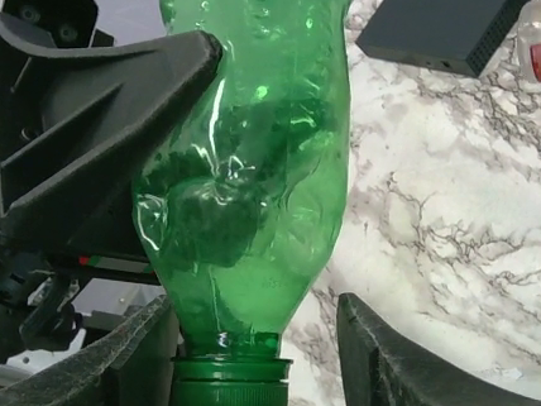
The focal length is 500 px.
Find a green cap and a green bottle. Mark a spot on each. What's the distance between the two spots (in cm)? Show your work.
Green cap: at (220, 396), depth ≈ 11.4 cm
Green bottle: at (240, 199), depth ≈ 11.9 cm
Gap across the image ≈ 4.6 cm
Depth gap = 11.9 - 11.4 = 0.5 cm
Total distance = √(gap across the image² + depth gap²) = √(4.6² + 0.5²) = 4.6 cm
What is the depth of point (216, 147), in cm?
12.1
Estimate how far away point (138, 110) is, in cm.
13.2
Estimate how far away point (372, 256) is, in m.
0.435
